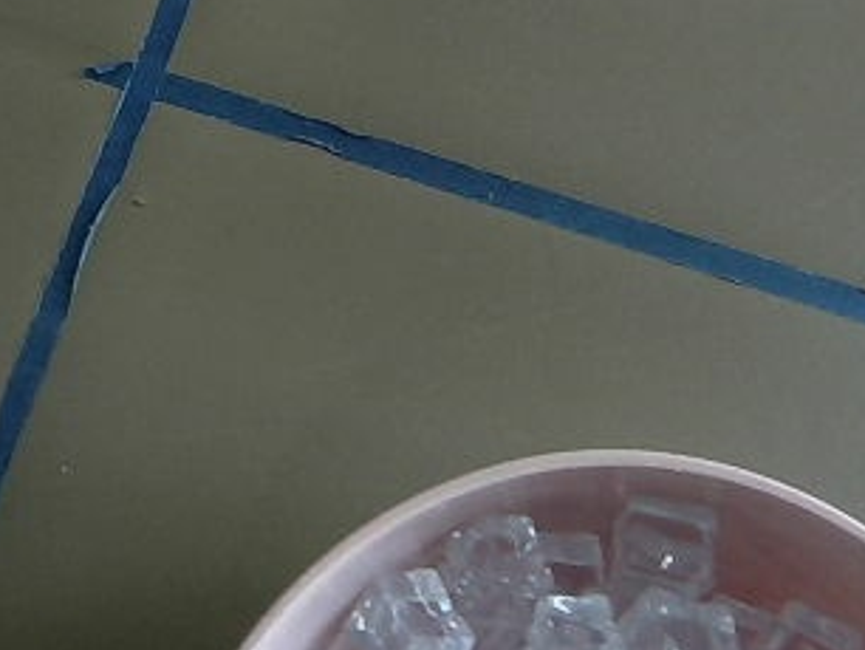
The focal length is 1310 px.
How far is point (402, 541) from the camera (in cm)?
30.8
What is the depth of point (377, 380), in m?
0.393
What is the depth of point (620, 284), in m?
0.398
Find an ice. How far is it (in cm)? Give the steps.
Location: (575, 625)
Endpoints: (527, 644), (609, 644)
Size in pixels = 609 - 527 = 82 px
Real size ≈ 2.0 cm
Depth = focal length · real size / size in pixels = 1310 · 2.0 / 82 = 32.0 cm
